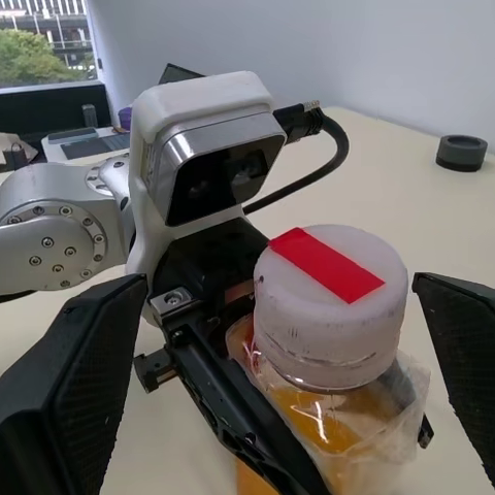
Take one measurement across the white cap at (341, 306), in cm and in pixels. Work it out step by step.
Physical span ~ 4.0 cm
Edges: (256, 305), (405, 308)
Apparent span = sqrt((405 - 256)**2 + (308 - 305)**2) = 149 px
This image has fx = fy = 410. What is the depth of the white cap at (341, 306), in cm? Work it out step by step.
Distance from the camera = focal length * physical span / apparent span = 410 * 4.0 / 149 = 11.0 cm
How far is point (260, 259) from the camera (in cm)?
12.1
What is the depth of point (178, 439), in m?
0.247
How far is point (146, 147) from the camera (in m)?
0.138
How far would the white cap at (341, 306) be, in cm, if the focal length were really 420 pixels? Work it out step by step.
Distance from the camera = focal length * physical span / apparent span = 420 * 4.0 / 149 = 11.3 cm
